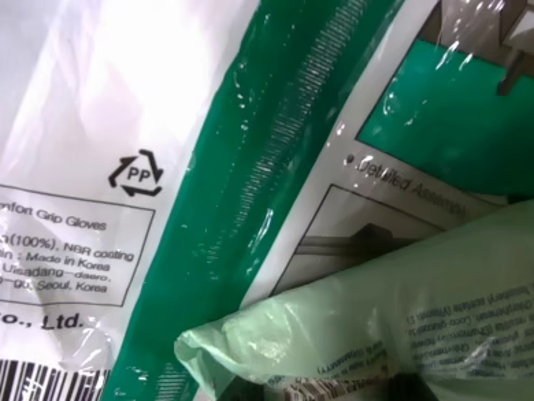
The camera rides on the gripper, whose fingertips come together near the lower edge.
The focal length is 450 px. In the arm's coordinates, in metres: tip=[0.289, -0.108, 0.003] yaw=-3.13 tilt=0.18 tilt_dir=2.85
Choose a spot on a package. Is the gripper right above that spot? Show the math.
Package: pixel (152, 170)
Going straight down, the gripper lands at: (324, 390)
Error right in the image ≈ -0.028 m
Error up in the image ≈ 0.048 m
Image right, in the arm's axes = (cos(yaw), sin(yaw)) = (cos(-3.13), sin(-3.13)) = (-1.000, -0.012)
Image up, in the arm's axes = (-sin(yaw), cos(yaw)) = (0.012, -1.000)
Move = error right × image right + error up × image up = -0.028 × (-1.000, -0.012) + 0.048 × (0.012, -1.000) = (0.029, -0.048) m
Target = tip + move = (0.289, -0.108) + (0.029, -0.048) = (0.318, -0.156) m
Length of the move = √(0.029² + (-0.048)²) = 0.056 m
Lined up (within 0.02 m)? 0.056 ≥ 0.02, so no
